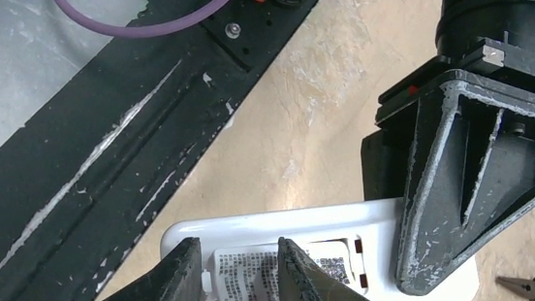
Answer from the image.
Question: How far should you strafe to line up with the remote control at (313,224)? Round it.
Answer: Right 3 centimetres.

